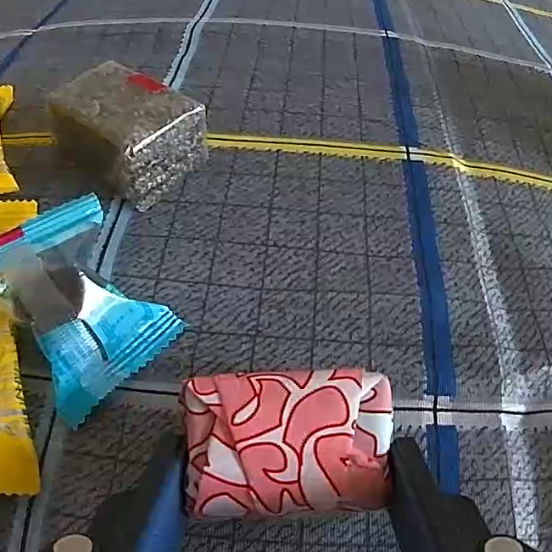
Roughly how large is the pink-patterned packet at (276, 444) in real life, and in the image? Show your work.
True size: about 4.3 cm
Opposite edges: (187, 448), (389, 440)
Apparent size = sqrt((389 - 187)^2 + (448 - 440)^2) = 202 px
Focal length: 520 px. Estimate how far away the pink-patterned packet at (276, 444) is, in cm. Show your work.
Depth = focal length * true size / apparent size = 520 * 4.3 / 202 = 11.1 cm
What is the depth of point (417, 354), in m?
0.146
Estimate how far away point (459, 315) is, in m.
0.154
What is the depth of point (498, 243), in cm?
17.2
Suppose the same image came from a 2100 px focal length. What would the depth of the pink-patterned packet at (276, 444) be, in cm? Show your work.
Depth = focal length * true size / apparent size = 2100 * 4.3 / 202 = 44.7 cm
